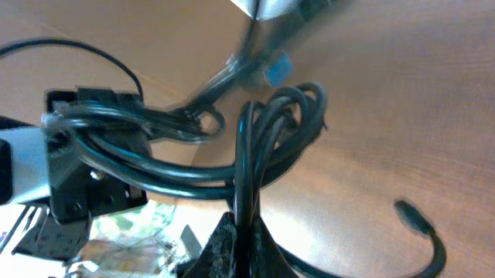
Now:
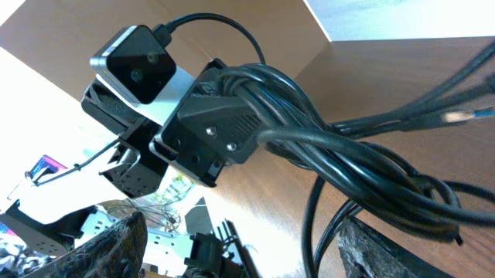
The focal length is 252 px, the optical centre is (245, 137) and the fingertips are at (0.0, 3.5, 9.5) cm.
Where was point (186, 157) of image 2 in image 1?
[97, 206]
